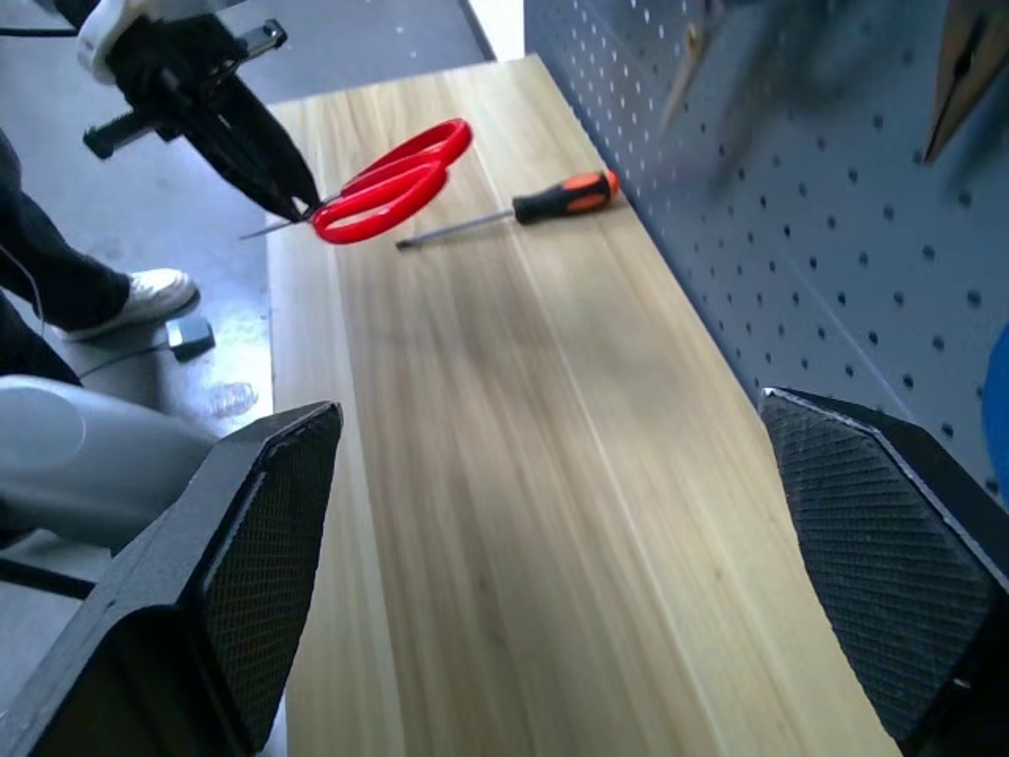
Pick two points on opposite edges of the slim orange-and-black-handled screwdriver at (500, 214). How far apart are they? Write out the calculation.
True size: about 16.1 cm
Opposite edges: (418, 235), (618, 185)
Size in pixels = sqrt((618 - 418)^2 + (235 - 185)^2) = 206 px
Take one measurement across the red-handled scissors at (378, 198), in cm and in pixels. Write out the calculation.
True size: about 9.5 cm
Opposite edges: (321, 238), (472, 134)
Size in pixels = sqrt((472 - 321)^2 + (238 - 134)^2) = 183 px
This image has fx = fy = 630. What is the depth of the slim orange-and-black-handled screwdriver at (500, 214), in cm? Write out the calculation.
Distance from the camera = focal length * true size / size in pixels = 630 * 16.1 / 206 = 49.2 cm
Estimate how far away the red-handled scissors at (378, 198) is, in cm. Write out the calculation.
Distance from the camera = focal length * true size / size in pixels = 630 * 9.5 / 183 = 32.7 cm
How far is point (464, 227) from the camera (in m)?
0.48
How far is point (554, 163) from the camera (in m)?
0.53
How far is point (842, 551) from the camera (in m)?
0.08
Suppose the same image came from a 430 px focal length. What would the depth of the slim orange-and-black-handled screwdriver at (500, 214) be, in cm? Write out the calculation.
Distance from the camera = focal length * true size / size in pixels = 430 * 16.1 / 206 = 33.6 cm
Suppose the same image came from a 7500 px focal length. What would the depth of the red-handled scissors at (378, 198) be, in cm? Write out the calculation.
Distance from the camera = focal length * true size / size in pixels = 7500 * 9.5 / 183 = 389.3 cm
